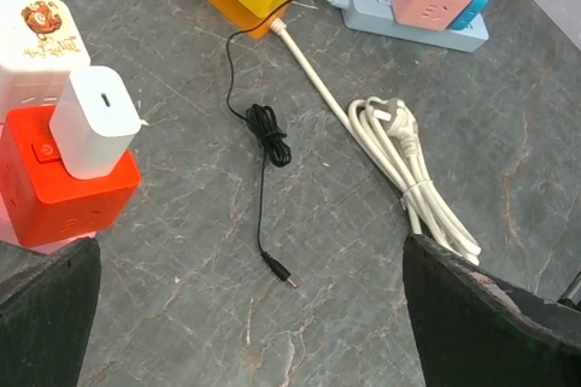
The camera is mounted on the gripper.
[request] Is the 3 cm finger gap wide enough to fit the white charger?
[reply] No
[request] Down or up in the picture: which way must the white cube @ (22, 54) go to end up at the white charger?
[reply] Down
[request] Which direction on screen, down or up, brings the white cube @ (22, 54) to the red cube socket?
[reply] Down
